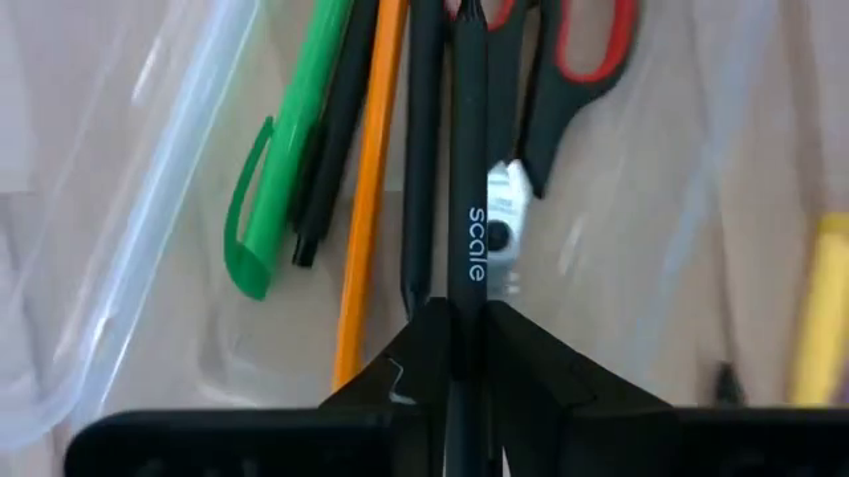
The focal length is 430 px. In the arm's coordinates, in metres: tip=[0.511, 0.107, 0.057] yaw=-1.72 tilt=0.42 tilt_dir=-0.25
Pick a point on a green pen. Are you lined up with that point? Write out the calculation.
Green pen: at (285, 147)
Where the gripper would land: (467, 318)
Offset right in the picture: about -0.052 m
Offset up in the picture: about 0.049 m
Picture right, in the arm's axes = (cos(yaw), sin(yaw)) = (cos(-1.72), sin(-1.72)) = (-0.149, -0.989)
Picture up, in the arm's axes = (-sin(yaw), cos(yaw)) = (0.989, -0.149)
Move = offset right * picture right + offset up * picture up = -0.052 * (-0.149, -0.989) + 0.049 * (0.989, -0.149) = (0.056, 0.044) m
Goal = tip + move = (0.511, 0.107) + (0.056, 0.044) = (0.567, 0.151) m
Distance to move = sqrt(0.056^2 + 0.044^2) = 0.071 m
Lined up (within 0.02 m)? 0.071 >= 0.02, so no
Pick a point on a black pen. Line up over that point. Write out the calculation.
Black pen: at (464, 284)
Where the gripper would land: (467, 318)
Offset right in the picture: about -0.001 m
Offset up in the picture: about 0.009 m
Picture right, in the arm's axes = (cos(yaw), sin(yaw)) = (cos(-1.72), sin(-1.72)) = (-0.149, -0.989)
Picture up, in the arm's axes = (-sin(yaw), cos(yaw)) = (0.989, -0.149)
Move = offset right * picture right + offset up * picture up = -0.001 * (-0.149, -0.989) + 0.009 * (0.989, -0.149) = (0.009, 0.000) m
Goal = tip + move = (0.511, 0.107) + (0.009, 0.000) = (0.520, 0.107) m
Distance to move = sqrt(0.009^2 + 0.000^2) = 0.009 m
Already lined up (within 0.02 m)? 0.009 < 0.02, so yes
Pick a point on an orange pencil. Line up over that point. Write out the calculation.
Orange pencil: at (365, 187)
Where the gripper would land: (467, 318)
Offset right in the picture: about -0.028 m
Offset up in the picture: about 0.036 m
Picture right, in the arm's axes = (cos(yaw), sin(yaw)) = (cos(-1.72), sin(-1.72)) = (-0.149, -0.989)
Picture up, in the arm's axes = (-sin(yaw), cos(yaw)) = (0.989, -0.149)
Move = offset right * picture right + offset up * picture up = -0.028 * (-0.149, -0.989) + 0.036 * (0.989, -0.149) = (0.040, 0.022) m
Goal = tip + move = (0.511, 0.107) + (0.040, 0.022) = (0.551, 0.129) m
Distance to move = sqrt(0.040^2 + 0.022^2) = 0.046 m
Already lined up (within 0.02 m)? 0.046 >= 0.02, so no
